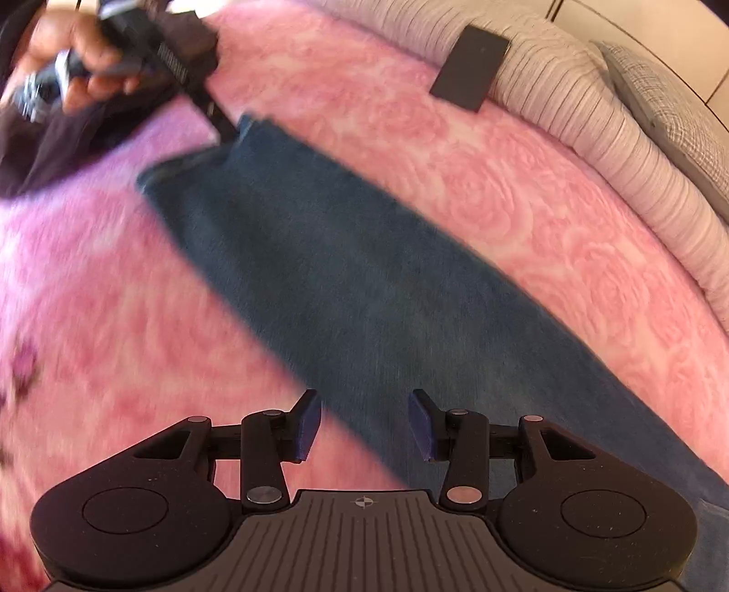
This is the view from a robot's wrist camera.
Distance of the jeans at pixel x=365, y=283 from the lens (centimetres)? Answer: It's about 26.1 centimetres away.
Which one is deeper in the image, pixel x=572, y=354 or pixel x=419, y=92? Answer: It's pixel x=419, y=92.
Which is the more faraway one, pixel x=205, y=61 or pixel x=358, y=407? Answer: Pixel x=205, y=61 is the farther one.
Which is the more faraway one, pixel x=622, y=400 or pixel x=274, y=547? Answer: Pixel x=622, y=400.
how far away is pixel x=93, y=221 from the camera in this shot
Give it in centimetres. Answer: Roughly 23.5 centimetres from the viewpoint.
